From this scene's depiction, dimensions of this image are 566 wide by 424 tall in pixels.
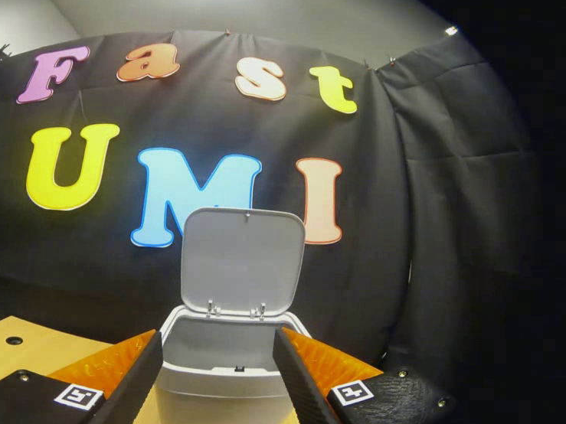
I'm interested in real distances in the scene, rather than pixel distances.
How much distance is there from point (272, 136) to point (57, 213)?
0.671 meters

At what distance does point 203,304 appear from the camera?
344 millimetres

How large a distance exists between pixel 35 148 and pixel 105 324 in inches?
24.91

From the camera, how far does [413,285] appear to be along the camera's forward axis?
0.758 metres

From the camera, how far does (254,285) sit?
0.368 metres

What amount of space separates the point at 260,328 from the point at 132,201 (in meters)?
0.469

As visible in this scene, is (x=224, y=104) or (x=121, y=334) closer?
(x=121, y=334)

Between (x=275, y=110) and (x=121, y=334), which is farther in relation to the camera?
(x=275, y=110)

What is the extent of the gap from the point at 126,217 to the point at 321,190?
1.847 feet

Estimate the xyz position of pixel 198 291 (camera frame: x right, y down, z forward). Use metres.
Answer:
(-0.126, 0.142, 0.343)

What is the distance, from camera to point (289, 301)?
385 millimetres

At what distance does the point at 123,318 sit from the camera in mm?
498

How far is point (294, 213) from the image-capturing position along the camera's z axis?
2.307 ft

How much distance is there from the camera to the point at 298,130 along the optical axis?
74.6 cm

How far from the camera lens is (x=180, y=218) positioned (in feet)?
1.900

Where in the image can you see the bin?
(224, 399)

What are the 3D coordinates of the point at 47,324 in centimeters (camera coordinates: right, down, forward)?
(-68.0, 38.6, 38.9)

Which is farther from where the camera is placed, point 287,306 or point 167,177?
point 167,177
